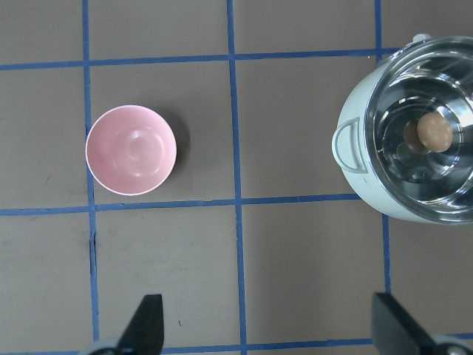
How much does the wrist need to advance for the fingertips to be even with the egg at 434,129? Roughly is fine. ~33 cm.
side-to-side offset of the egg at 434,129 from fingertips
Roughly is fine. 26 cm right.
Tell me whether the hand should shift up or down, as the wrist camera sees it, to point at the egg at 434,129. Up.
